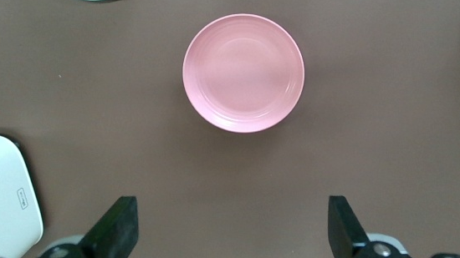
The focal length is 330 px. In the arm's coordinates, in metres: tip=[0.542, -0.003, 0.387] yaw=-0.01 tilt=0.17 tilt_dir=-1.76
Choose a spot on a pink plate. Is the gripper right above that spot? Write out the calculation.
Pink plate: at (243, 65)
Where the gripper would land: (255, 60)
Error right in the picture ≈ -0.019 m
Error up in the picture ≈ -0.009 m
Picture right, in the arm's axes = (cos(yaw), sin(yaw)) = (cos(-0.01), sin(-0.01)) = (1.000, -0.010)
Picture up, in the arm's axes = (-sin(yaw), cos(yaw)) = (0.010, 1.000)
Move = error right × picture right + error up × picture up = -0.019 × (1.000, -0.010) + (-0.009) × (0.010, 1.000) = (-0.019, -0.009) m
Goal = tip + move = (0.542, -0.003) + (-0.019, -0.009) = (0.523, -0.012) m
Length of the move = √((-0.019)² + (-0.009)²) = 0.021 m
Lined up (within 0.02 m)? 0.021 ≥ 0.02, so no
